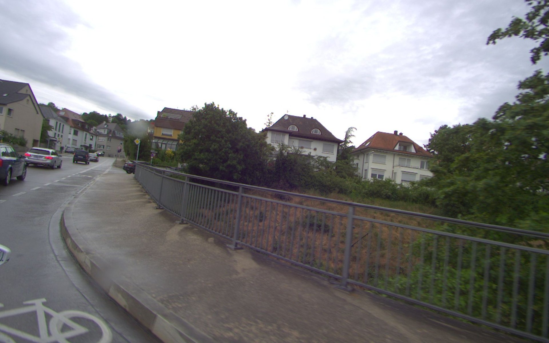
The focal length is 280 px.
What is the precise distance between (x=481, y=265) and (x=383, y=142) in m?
60.1

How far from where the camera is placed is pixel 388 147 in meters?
59.7

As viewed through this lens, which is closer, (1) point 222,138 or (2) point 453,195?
(2) point 453,195

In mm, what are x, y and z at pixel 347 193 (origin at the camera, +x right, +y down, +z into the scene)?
(9009, 1720, 35372)

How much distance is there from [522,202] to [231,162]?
2472 cm

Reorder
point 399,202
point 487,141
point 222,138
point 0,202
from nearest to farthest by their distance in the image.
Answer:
point 487,141, point 0,202, point 222,138, point 399,202

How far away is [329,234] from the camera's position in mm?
29138

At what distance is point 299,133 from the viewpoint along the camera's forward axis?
57.2 meters

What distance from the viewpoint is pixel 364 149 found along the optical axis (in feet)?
193

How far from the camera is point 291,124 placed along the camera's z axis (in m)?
57.2

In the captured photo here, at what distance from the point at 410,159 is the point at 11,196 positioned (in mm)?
62877

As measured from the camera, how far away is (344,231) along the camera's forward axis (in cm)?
2941

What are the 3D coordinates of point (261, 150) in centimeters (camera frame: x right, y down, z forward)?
(-170, -337, 3421)

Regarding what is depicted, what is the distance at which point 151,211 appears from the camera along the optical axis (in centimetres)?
826

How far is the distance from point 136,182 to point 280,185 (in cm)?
1738

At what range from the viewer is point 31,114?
51685 mm

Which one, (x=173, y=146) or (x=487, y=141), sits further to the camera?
(x=173, y=146)

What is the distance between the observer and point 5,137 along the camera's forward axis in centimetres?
4473

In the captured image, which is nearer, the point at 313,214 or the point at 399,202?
the point at 313,214

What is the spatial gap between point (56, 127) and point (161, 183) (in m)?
86.4

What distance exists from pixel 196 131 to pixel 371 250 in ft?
69.0

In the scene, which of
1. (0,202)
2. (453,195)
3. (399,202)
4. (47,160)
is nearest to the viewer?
(453,195)

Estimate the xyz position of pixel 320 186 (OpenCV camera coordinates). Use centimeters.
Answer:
(557, 91, 3492)
